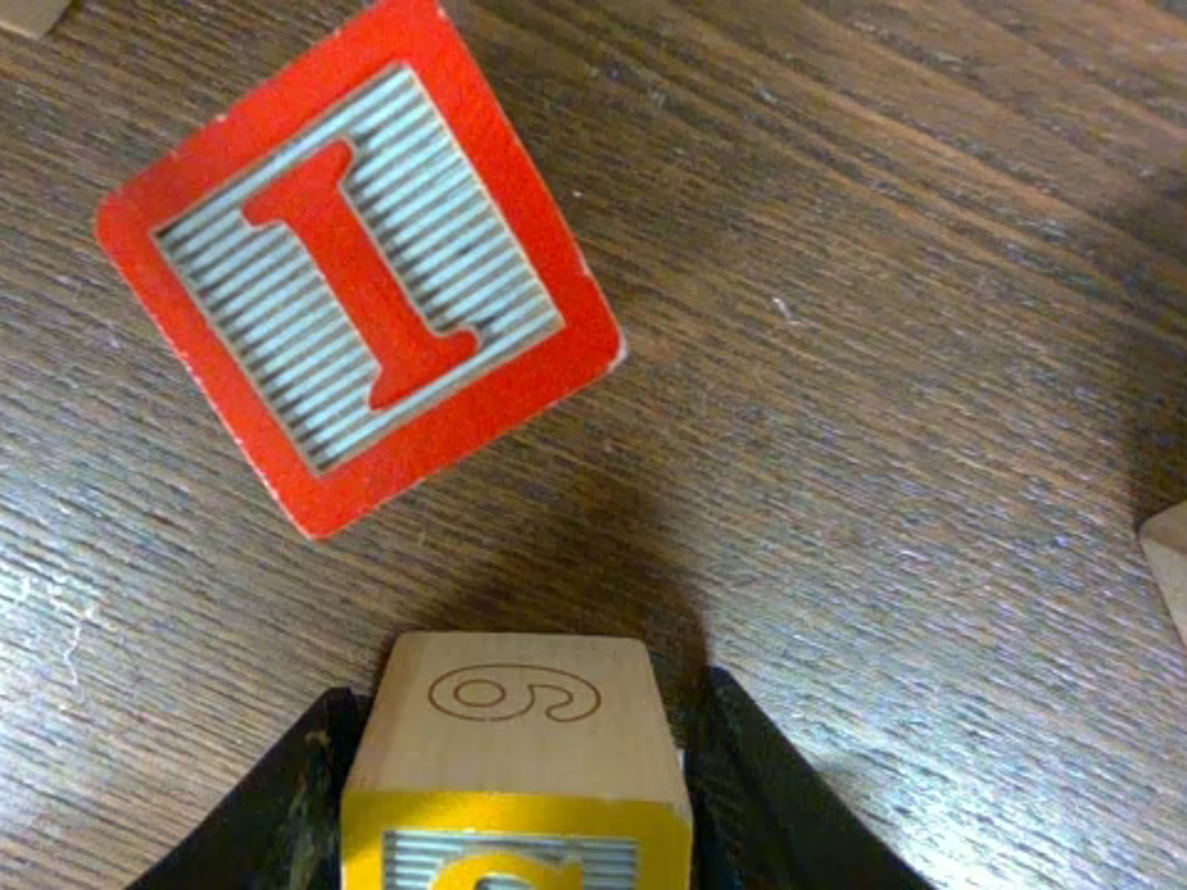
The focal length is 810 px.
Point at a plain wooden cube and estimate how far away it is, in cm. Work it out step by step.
Pixel: (518, 782)
Edge pixels: (354, 761), (678, 761)
Apparent size = 678 - 354 = 324 px
Real size: about 3.1 cm
Distance = focal length * real size / apparent size = 810 * 3.1 / 324 = 7.8 cm
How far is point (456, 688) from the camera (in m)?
0.087
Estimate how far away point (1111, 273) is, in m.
0.088
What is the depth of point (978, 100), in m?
0.085
